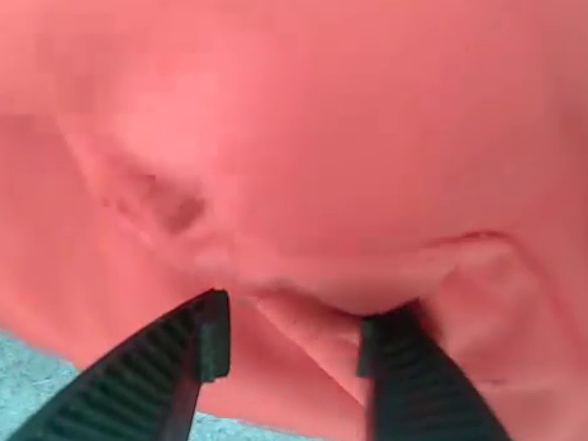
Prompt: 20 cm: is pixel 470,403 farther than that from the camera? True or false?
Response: false

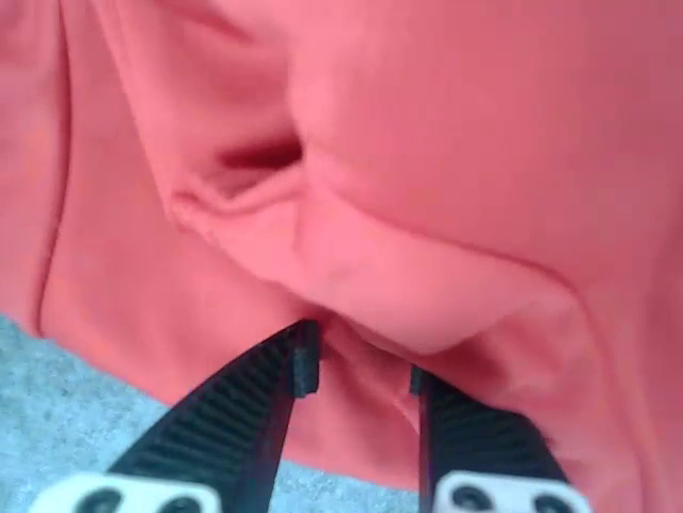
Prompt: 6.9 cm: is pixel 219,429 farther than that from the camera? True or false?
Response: true

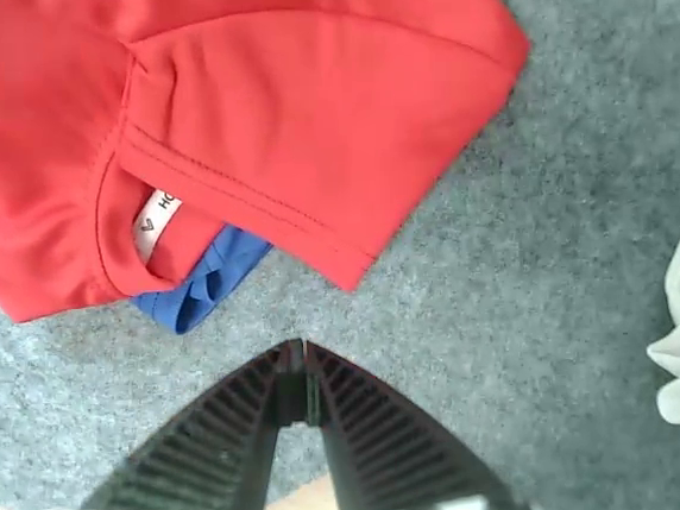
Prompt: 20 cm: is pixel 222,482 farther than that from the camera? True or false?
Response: false

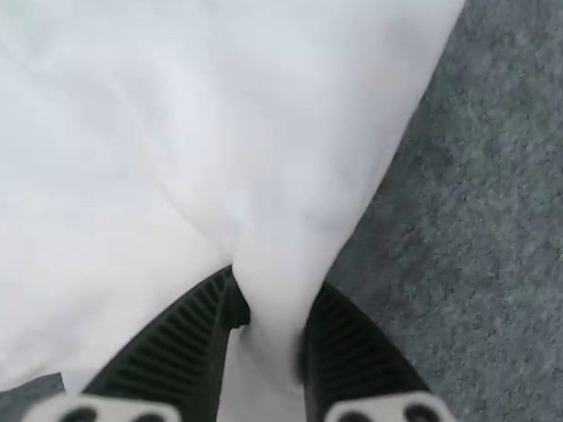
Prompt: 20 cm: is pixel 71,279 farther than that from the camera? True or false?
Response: false

